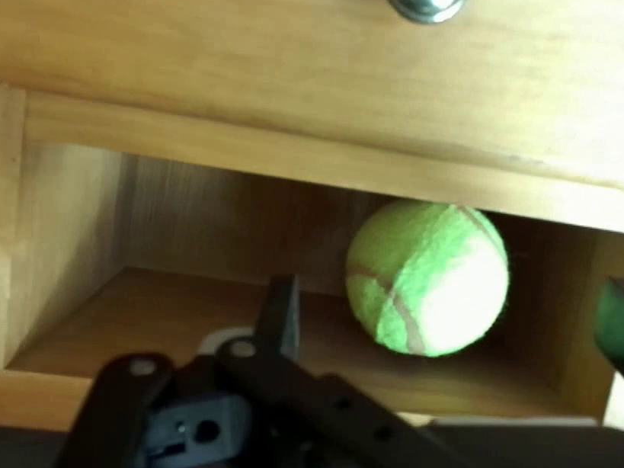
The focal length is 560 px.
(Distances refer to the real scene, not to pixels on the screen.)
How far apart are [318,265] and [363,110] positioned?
178 mm

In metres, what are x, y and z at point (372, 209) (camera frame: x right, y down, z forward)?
(0.034, -0.014, 0.313)

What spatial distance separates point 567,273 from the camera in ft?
0.735

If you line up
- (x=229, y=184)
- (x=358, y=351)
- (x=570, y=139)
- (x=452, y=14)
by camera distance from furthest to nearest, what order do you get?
1. (x=229, y=184)
2. (x=358, y=351)
3. (x=570, y=139)
4. (x=452, y=14)

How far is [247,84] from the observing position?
14.2 centimetres

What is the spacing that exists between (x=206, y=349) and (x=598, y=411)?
146mm

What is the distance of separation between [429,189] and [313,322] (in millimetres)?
114

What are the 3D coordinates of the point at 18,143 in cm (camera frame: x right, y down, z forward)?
(-8.0, -2.5, 15.7)

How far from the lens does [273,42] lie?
14.0cm

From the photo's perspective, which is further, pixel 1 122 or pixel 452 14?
pixel 1 122

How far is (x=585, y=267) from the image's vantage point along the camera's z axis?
211 mm

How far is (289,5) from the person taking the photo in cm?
13.8

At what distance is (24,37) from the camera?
136 mm

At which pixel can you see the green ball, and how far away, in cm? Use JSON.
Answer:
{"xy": [427, 280], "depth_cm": 20.0}

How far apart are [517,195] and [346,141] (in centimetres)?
5.9

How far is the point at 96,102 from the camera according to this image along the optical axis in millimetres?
155

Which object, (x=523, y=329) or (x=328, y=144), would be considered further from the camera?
(x=523, y=329)

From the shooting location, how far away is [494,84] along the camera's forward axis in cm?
14.6
